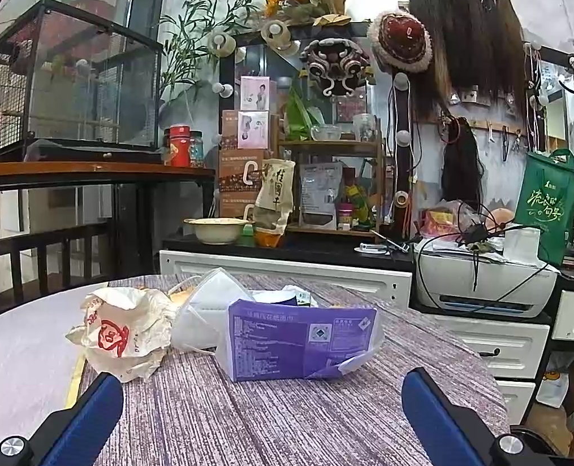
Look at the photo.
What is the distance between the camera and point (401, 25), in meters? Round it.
0.95 m.
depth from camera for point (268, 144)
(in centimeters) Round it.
124 cm.
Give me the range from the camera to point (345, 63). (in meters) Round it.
1.12 m.
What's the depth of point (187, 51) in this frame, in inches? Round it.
54 in.
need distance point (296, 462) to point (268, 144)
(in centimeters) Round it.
113 cm.
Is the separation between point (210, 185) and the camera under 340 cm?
Yep.
